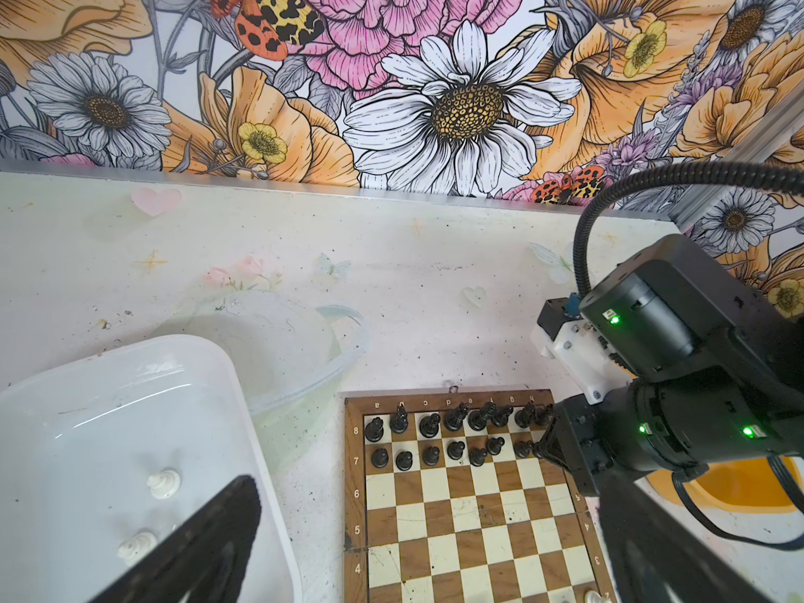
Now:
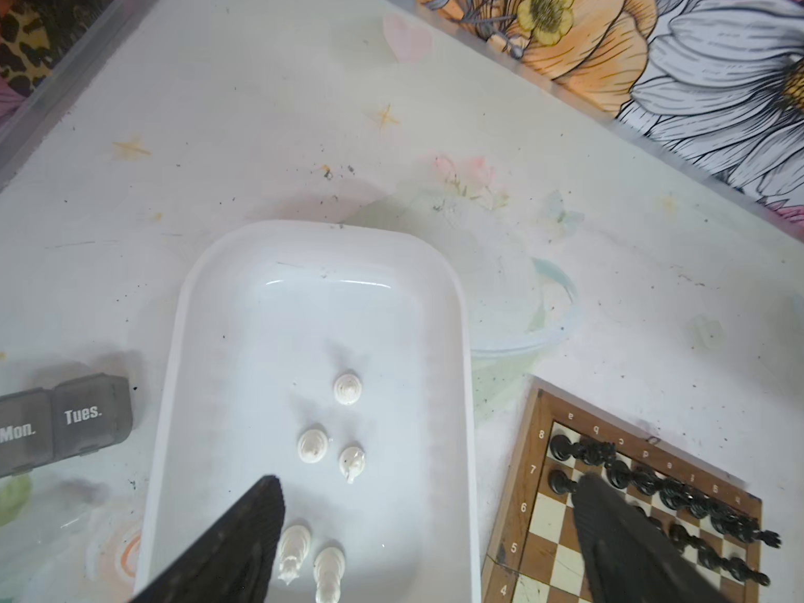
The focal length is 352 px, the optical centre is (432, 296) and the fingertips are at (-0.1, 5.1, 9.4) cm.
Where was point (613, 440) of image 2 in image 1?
[418, 405]
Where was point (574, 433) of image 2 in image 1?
[384, 415]
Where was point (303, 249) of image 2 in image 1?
[78, 390]
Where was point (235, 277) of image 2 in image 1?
[13, 444]
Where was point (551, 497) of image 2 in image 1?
[378, 473]
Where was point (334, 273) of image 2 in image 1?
[127, 397]
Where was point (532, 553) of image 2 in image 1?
[375, 525]
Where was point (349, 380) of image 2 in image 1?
[164, 476]
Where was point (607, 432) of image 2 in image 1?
[412, 402]
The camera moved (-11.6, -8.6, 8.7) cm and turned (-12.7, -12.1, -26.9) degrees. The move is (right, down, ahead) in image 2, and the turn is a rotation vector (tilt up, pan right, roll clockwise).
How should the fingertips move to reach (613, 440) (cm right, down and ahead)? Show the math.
Same point in image 1: (418, 405)
Lens distortion: small
Without the rotation = (418, 405) rotated by (12.7, 12.1, 26.9) degrees = (461, 326)
Parallax in x = 461 - 613 = -152 px
Pixels from centre = 461 - 432 = 29 px
Depth = (focal length * move right - pixels from centre * move ahead) / parallax = (352 * (-11.6) - 29 * 8.7) / (-152) = (-4083.2 - 252.3) / (-152) = -4335.5 / (-152) = 28.5 cm
Right of the camera: about 14.8 cm
Down from the camera: about 10.9 cm
From the fingertips = (right, down, depth) - fingertips = (14.8, 10.9, 28.5) - (-0.1, 5.1, 9.4) = (14.9, 5.8, 19.1) cm
If I closed now, would that point be between the fingertips? no
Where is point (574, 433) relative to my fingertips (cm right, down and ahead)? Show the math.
Same point in image 1: (384, 415)
Lens distortion: small
Without the rotation = (384, 415) rotated by (12.7, 12.1, 26.9) degrees = (428, 319)
Parallax in x = 428 - 574 = -146 px
Pixels from centre = 428 - 432 = -4 px
Depth = (focal length * move right - pixels from centre * move ahead) / parallax = (352 * (-11.6) - (-4) * 8.7) / (-146) = (-4083.2 - (-34.8)) / (-146) = -4048.4 / (-146) = 27.7 cm
Right of the camera: about 11.3 cm
Down from the camera: about 10.1 cm
From the fingertips = (right, down, depth) - fingertips = (11.3, 10.1, 27.7) - (-0.1, 5.1, 9.4) = (11.4, 5.0, 18.3) cm
If I closed now, would that point be between the fingertips? no
